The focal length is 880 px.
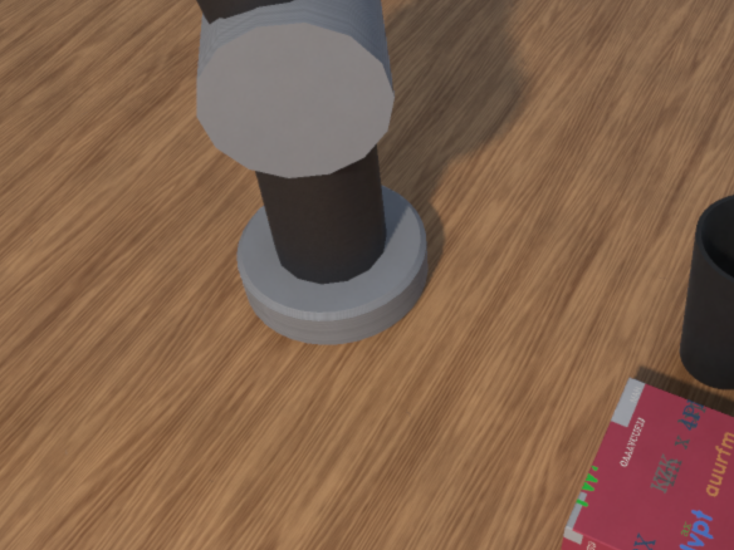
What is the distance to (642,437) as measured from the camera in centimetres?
49.7

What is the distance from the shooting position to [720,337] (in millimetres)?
503

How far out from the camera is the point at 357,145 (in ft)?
1.553

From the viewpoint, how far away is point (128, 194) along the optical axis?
710 mm

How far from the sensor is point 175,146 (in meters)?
0.741

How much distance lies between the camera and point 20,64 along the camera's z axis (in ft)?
2.729

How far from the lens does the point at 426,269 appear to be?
0.619 meters
